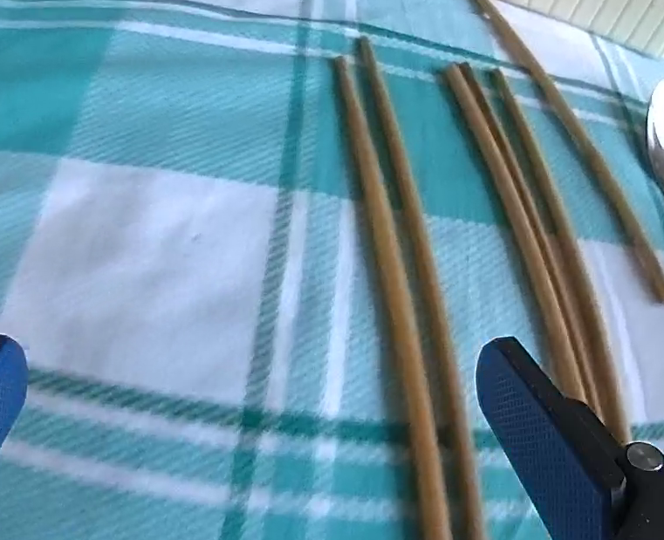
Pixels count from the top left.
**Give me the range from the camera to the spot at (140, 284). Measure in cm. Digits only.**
15.6

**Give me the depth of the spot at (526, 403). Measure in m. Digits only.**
0.096

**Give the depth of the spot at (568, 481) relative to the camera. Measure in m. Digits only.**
0.079

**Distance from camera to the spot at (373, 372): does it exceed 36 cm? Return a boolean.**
false

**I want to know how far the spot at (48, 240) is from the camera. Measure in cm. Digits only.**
15.5

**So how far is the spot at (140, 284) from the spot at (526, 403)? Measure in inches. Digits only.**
4.5

